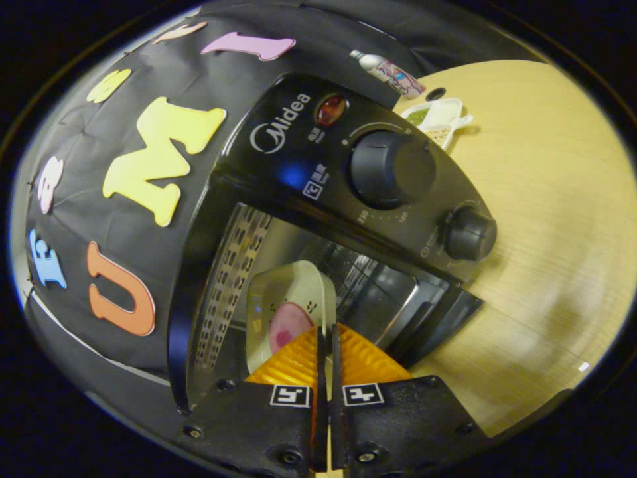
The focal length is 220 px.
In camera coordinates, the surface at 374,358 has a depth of 9.2 cm.
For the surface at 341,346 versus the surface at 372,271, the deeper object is the surface at 372,271.
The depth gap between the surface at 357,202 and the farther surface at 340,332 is 4.3 cm.
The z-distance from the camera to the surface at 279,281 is 22.0 cm.
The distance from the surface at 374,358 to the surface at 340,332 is 3.7 cm.
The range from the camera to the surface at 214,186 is 7.3 cm.
